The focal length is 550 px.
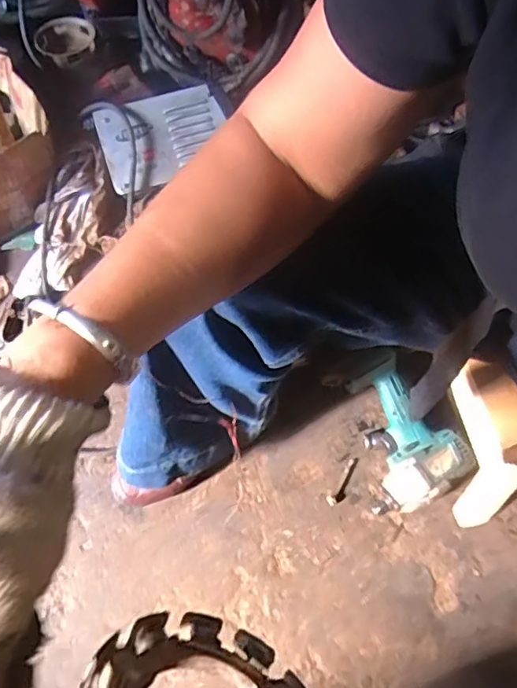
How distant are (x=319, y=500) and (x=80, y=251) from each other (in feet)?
1.732

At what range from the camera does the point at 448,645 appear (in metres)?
0.698

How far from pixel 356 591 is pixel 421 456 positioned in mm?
180

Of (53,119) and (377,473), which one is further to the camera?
(53,119)

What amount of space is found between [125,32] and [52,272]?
48.3 centimetres

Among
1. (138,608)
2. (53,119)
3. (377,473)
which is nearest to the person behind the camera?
(138,608)

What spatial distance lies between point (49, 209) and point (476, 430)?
70.7 cm

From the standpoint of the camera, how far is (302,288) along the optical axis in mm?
420

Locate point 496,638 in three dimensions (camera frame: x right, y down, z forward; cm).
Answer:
(27.7, 33.8, 70.2)

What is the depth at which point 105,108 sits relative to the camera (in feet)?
2.725

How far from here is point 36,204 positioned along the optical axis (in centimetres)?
90.9

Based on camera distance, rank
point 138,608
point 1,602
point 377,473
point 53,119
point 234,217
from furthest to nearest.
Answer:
point 53,119
point 377,473
point 138,608
point 234,217
point 1,602

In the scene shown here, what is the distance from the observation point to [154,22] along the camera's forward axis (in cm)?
91.6

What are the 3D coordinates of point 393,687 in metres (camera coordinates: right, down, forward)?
(0.150, 0.381, 0.683)

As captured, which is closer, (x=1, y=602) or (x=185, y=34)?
(x=1, y=602)

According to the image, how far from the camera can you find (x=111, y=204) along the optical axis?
892 millimetres

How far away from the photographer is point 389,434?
2.473 ft

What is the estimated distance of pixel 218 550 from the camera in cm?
73.8

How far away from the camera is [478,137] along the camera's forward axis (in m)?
0.226

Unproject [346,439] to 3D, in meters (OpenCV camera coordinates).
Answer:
(0.122, 0.129, 0.798)

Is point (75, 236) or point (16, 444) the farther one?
point (75, 236)

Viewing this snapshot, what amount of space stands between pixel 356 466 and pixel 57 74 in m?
0.799

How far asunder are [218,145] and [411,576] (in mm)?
615
